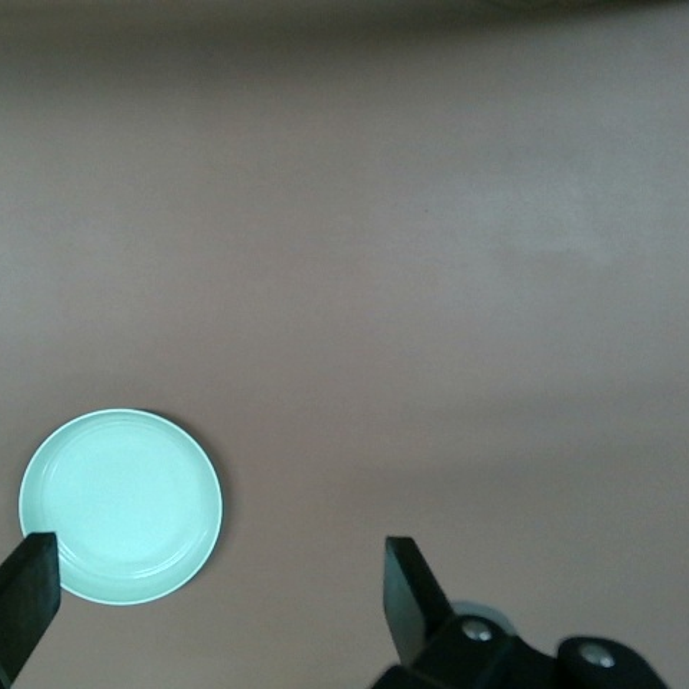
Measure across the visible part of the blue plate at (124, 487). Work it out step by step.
Real size ≈ 19.7 cm
Edge pixels: (65, 426), (181, 584)
Size in pixels = √((181 − 65)² + (584 − 426)²) = 196 px
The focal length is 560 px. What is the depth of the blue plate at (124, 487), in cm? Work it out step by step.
Distance = focal length × real size ÷ size in pixels = 560 × 19.7 ÷ 196 = 56.3 cm
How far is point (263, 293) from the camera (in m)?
0.561
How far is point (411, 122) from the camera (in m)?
0.556
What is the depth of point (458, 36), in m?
0.552
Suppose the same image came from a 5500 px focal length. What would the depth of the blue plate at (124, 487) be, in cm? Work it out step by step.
Distance = focal length × real size ÷ size in pixels = 5500 × 19.7 ÷ 196 = 552.8 cm
